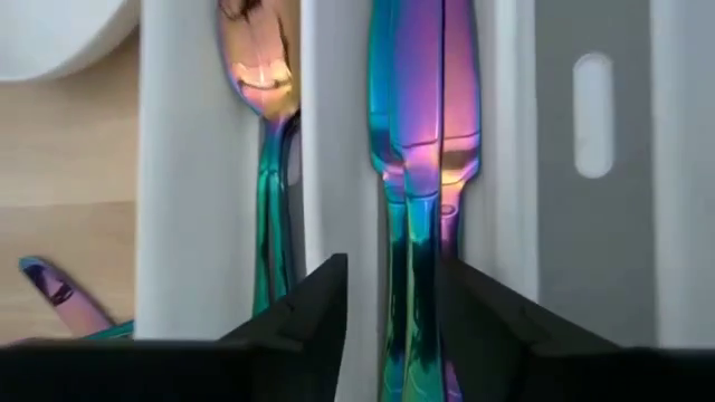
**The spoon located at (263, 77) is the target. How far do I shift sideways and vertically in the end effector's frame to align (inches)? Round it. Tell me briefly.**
It's 2 in to the left and 2 in up.

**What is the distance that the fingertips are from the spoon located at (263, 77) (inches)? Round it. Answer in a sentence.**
The gap between the jaw tips and the spoon located at (263, 77) is about 4 in.

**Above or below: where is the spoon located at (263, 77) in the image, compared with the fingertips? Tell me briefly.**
In the image, the spoon located at (263, 77) is above the fingertips.

